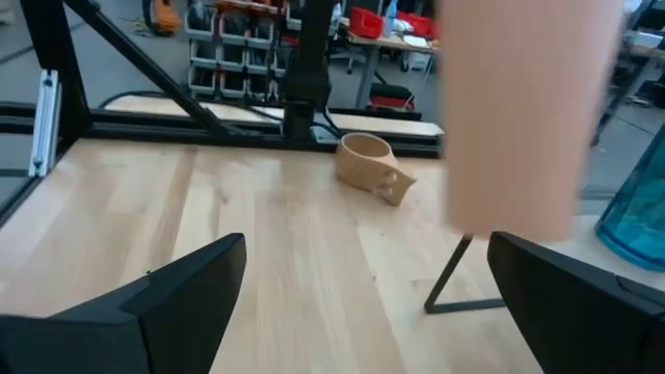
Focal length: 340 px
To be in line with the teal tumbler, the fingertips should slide 24.2 centimeters right.
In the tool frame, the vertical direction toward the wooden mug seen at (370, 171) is down.
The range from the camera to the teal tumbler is 28.3 centimeters.
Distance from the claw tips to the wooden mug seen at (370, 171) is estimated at 43.0 centimeters.
